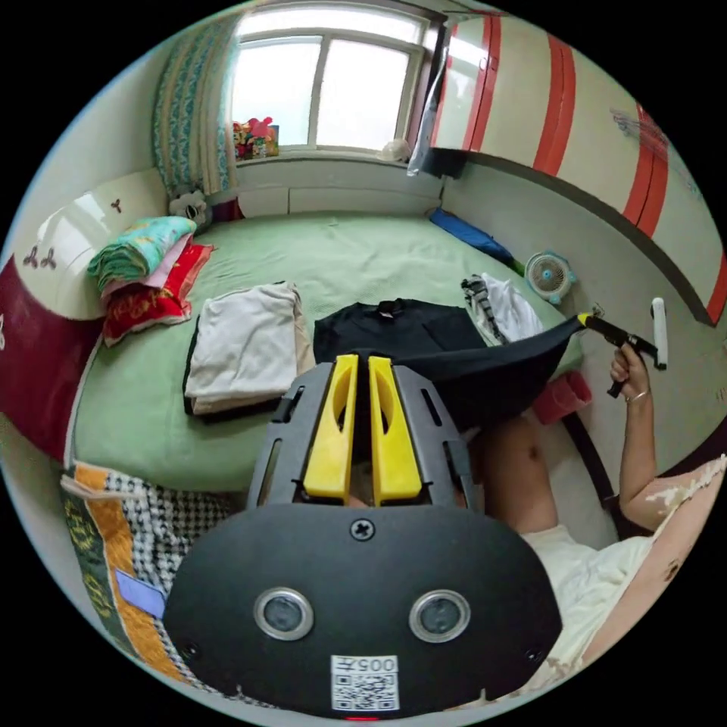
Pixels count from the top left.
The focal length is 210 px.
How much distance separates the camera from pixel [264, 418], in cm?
Depth: 47.2cm.
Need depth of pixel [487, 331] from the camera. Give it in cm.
About 72.6cm.
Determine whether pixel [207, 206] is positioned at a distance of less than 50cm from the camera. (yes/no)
No.
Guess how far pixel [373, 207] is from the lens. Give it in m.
Maybe 1.657m.
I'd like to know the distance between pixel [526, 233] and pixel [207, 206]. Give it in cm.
Around 241.1cm.
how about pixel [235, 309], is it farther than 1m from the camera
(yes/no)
No.
